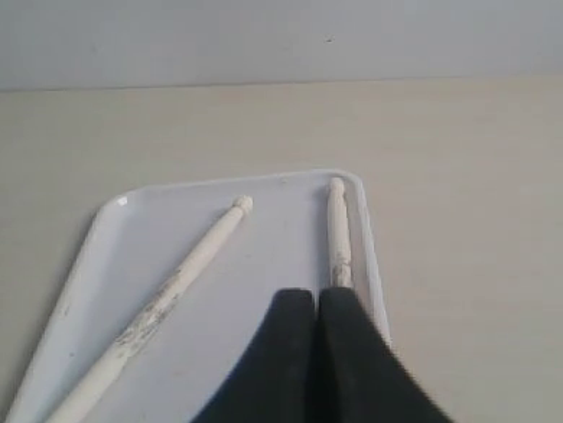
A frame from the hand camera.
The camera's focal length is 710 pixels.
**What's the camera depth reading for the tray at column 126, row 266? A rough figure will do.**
about 48 cm

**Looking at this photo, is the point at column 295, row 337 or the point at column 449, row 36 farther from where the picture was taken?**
the point at column 449, row 36

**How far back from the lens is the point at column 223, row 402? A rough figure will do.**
about 8 cm

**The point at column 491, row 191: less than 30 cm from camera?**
no

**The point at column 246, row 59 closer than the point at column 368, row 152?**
no

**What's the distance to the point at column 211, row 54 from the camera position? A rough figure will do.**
about 70 cm

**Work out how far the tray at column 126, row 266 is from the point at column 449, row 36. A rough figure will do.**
about 36 cm

